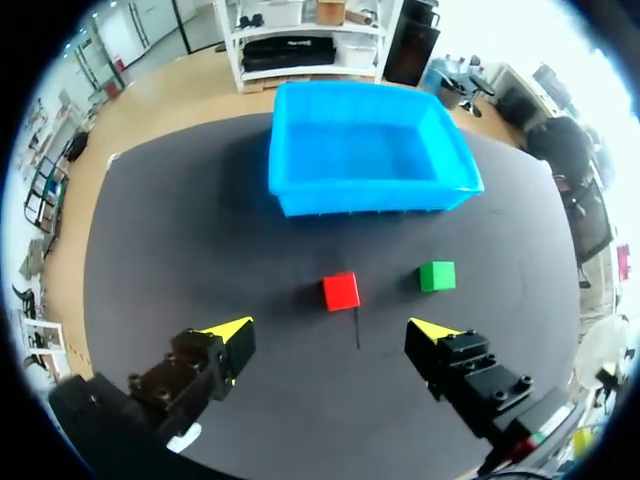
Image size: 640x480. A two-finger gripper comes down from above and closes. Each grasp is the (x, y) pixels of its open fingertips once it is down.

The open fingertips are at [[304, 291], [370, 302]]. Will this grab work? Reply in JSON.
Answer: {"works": true}

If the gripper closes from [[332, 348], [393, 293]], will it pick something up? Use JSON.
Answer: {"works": false, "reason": "misses"}

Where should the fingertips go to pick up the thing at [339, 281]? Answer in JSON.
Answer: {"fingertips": [[313, 297], [363, 287]]}

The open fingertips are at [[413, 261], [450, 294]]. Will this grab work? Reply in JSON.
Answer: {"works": true}

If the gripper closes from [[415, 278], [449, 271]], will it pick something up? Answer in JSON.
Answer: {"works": true}

